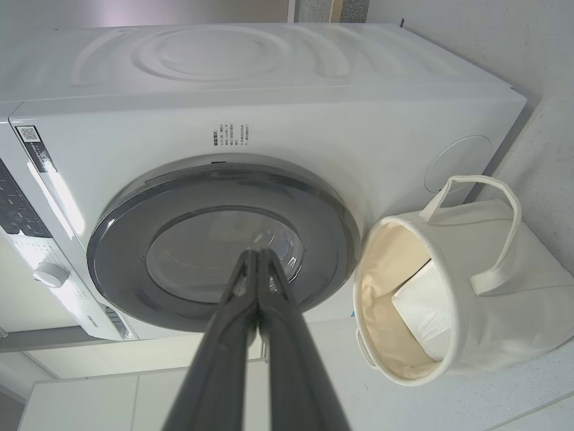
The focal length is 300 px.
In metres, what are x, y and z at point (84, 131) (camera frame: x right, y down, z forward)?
(-0.252, -0.105, 0.338)

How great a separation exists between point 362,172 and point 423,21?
46.1cm

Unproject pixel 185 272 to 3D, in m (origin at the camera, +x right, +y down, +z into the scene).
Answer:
(-0.210, 0.119, 0.589)

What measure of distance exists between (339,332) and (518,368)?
914 mm

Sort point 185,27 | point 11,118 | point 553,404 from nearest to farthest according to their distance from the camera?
point 11,118 < point 553,404 < point 185,27

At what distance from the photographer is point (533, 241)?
0.446 metres

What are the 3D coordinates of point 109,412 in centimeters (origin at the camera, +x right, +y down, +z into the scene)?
(-83.8, 93.4, 128.5)

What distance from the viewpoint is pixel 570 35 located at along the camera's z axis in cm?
41.0

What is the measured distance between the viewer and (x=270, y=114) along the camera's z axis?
0.376 meters

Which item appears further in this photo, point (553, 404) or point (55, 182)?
point (553, 404)

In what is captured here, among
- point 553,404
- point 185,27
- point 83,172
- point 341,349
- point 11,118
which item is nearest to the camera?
point 11,118

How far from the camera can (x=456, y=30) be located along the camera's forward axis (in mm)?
593

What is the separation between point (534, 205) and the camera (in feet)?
1.585

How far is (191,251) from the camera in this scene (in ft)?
1.812

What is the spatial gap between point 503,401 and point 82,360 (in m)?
2.276

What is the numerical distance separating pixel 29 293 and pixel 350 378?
1.724 meters

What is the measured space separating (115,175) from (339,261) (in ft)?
1.324

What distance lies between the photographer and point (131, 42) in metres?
0.529

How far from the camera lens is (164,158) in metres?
0.387

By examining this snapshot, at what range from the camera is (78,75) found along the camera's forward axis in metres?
0.400

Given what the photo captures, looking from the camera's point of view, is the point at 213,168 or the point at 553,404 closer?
the point at 213,168

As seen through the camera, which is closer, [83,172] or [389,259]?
[83,172]

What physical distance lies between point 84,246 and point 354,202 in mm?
470
